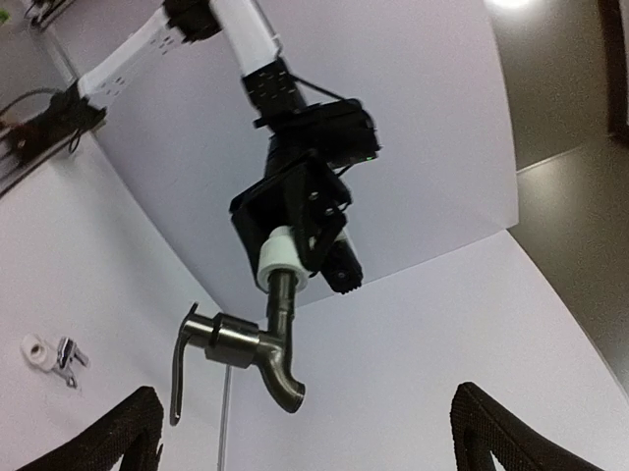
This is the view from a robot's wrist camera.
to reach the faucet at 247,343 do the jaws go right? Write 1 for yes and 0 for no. 0
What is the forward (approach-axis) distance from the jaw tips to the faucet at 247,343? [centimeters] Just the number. 7.5
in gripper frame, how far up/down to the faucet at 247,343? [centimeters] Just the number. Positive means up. -4.8
